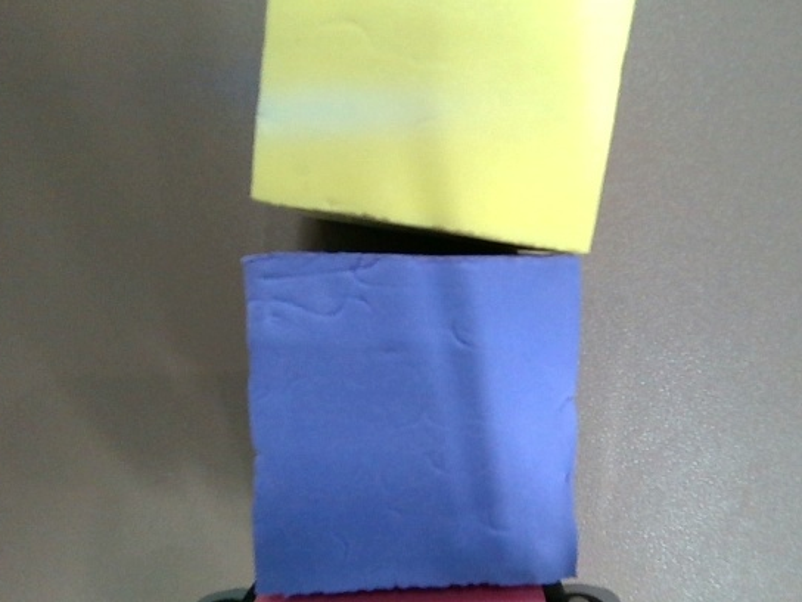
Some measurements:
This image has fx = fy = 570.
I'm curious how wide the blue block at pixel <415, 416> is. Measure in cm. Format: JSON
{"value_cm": 5.6}

